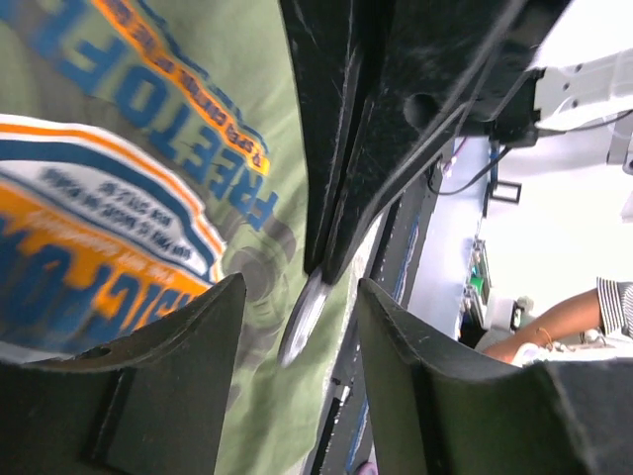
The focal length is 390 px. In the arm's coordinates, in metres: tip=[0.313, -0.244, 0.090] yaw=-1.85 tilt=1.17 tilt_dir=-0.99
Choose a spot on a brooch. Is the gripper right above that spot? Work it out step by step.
Brooch: at (302, 319)
Where the gripper would land: (299, 286)
Error right in the picture ≈ -0.012 m
Error up in the picture ≈ -0.008 m
Picture right, in the arm's axes = (cos(yaw), sin(yaw)) = (cos(-1.85), sin(-1.85)) = (-0.276, -0.961)
Picture up, in the arm's axes = (-sin(yaw), cos(yaw)) = (0.961, -0.276)
Move = error right * picture right + error up * picture up = -0.012 * (-0.276, -0.961) + (-0.008) * (0.961, -0.276) = (-0.004, 0.014) m
Target = tip + move = (0.313, -0.244) + (-0.004, 0.014) = (0.309, -0.230) m
Length of the move = sqrt((-0.004)^2 + 0.014^2) = 0.015 m
Lined up (within 0.02 m)? 0.015 < 0.02, so yes
